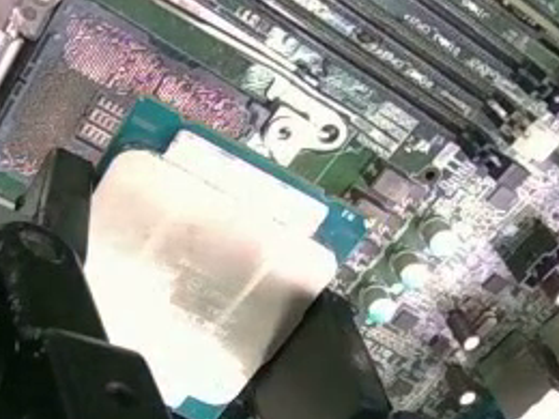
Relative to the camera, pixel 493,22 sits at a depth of 22.7 cm.
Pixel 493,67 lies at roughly 23.3 cm from the camera.
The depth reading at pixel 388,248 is 25.7 cm.
